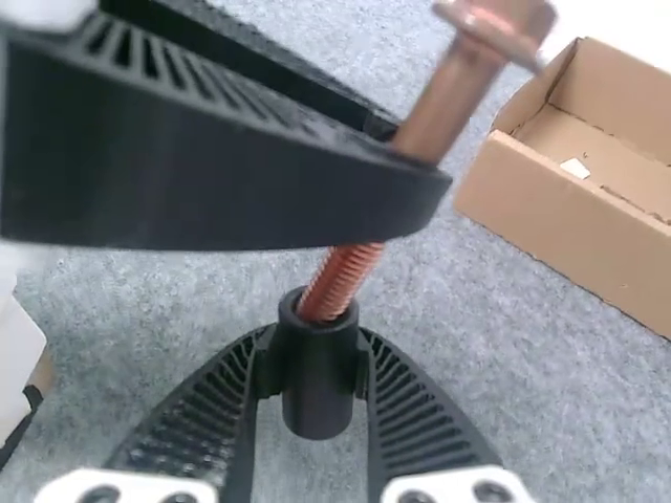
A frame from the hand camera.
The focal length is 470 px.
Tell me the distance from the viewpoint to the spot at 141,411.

22.0 centimeters.

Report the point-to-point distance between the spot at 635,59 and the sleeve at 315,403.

38.0 centimeters.

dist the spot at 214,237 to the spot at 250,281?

20.6 centimeters.

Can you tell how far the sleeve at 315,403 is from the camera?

12.0 centimeters.

